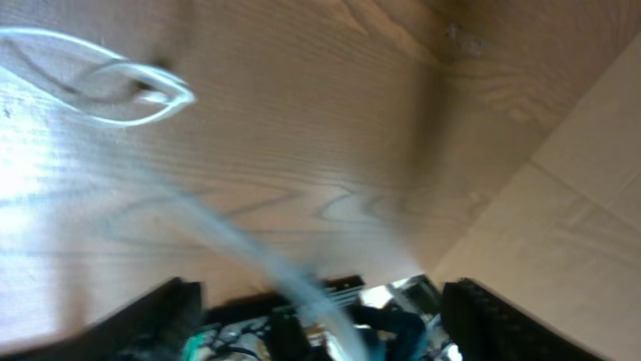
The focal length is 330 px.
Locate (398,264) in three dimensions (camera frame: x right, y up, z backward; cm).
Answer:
(16.8, -18.5, -72.7)

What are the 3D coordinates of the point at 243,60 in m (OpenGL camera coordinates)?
(-0.058, 0.089, -0.240)

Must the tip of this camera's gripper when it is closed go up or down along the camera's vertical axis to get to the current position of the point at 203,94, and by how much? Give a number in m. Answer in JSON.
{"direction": "up", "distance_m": 0.098}

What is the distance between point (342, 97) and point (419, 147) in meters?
0.18

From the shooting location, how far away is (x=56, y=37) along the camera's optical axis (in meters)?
0.18

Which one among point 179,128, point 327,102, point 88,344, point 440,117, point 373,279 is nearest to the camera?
point 88,344

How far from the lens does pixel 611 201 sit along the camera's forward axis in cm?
64.2

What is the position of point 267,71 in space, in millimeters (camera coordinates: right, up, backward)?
(-43, 86, -257)

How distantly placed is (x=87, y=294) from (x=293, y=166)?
230mm

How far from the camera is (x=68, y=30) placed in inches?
6.95

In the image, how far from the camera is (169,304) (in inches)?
3.19

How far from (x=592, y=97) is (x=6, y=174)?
909 mm

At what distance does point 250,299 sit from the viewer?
1.550 ft

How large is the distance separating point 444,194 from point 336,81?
1.295ft

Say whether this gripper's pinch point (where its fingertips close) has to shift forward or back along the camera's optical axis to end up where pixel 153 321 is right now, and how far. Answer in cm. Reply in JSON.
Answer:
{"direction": "back", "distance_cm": 2.1}

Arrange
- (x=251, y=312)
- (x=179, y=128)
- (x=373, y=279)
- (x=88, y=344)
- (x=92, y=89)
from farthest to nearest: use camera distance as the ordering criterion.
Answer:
(x=373, y=279), (x=251, y=312), (x=179, y=128), (x=92, y=89), (x=88, y=344)

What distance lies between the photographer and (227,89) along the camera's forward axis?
249mm

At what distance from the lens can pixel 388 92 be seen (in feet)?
1.14

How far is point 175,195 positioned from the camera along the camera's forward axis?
28.5 cm

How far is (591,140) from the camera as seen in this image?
0.67 m

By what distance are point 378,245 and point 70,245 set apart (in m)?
0.46

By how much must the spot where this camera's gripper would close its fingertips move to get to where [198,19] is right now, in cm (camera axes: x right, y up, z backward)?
(-7.8, 13.7, -11.2)

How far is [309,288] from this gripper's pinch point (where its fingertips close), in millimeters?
483

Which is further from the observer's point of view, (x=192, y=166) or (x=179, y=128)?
(x=192, y=166)

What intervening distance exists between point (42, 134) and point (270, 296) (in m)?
0.38

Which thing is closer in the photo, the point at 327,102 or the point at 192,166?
the point at 192,166

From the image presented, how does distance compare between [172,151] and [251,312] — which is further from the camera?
[251,312]
